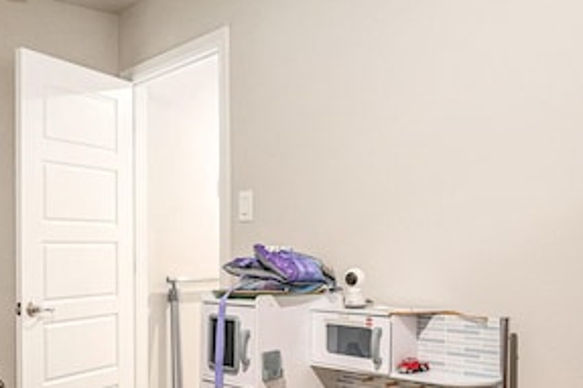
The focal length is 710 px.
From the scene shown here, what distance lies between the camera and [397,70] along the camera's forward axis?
2.65 metres

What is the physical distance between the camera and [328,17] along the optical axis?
2.90 m

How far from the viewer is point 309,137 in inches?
116

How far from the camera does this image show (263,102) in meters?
3.15

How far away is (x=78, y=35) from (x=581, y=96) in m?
2.78

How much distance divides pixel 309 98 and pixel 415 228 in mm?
731

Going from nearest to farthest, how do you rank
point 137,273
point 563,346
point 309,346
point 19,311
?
point 563,346 → point 309,346 → point 19,311 → point 137,273

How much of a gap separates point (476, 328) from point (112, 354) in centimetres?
214

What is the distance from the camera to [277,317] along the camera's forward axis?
2.47 meters

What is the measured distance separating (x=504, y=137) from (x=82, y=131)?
7.07 feet

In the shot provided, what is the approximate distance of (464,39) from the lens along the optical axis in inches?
97.1

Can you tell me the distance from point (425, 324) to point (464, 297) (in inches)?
5.9

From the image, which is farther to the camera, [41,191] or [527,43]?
[41,191]

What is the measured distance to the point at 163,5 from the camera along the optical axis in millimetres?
3793

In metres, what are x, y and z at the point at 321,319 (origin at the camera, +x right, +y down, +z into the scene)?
(0.10, 0.45, 2.54)

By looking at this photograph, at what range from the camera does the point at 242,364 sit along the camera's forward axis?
2434mm

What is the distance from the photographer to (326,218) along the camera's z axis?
2.86 m

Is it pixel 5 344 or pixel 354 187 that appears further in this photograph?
pixel 5 344

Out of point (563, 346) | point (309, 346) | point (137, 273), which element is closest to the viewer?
point (563, 346)

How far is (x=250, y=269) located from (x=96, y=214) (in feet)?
4.46

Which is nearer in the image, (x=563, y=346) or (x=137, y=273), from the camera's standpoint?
(x=563, y=346)

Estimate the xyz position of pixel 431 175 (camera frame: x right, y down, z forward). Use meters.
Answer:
(0.46, -0.06, 2.52)

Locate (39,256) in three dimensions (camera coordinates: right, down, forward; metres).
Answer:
(-1.22, 0.30, 3.32)
